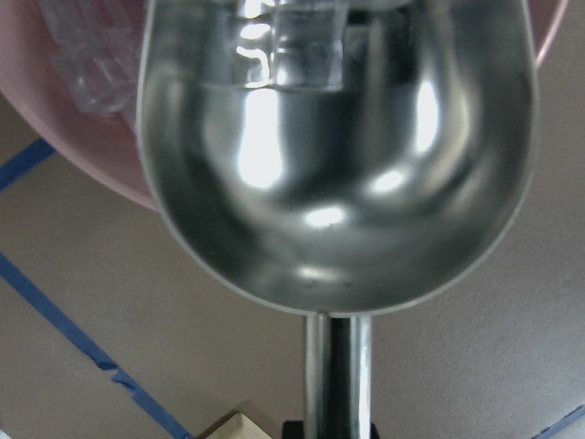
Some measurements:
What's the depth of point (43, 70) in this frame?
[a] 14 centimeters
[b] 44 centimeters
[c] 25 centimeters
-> [a] 14 centimeters
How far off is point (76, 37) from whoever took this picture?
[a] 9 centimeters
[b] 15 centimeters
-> [b] 15 centimeters
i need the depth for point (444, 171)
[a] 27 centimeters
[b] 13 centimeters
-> [b] 13 centimeters
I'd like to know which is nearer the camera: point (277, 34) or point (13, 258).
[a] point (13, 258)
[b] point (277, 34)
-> [b] point (277, 34)
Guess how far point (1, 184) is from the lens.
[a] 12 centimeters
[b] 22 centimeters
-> [b] 22 centimeters
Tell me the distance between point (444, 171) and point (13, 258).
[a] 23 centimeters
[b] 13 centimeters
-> [a] 23 centimeters
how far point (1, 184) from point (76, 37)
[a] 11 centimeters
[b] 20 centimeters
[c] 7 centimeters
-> [a] 11 centimeters
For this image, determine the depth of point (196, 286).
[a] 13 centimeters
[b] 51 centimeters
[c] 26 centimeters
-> [c] 26 centimeters
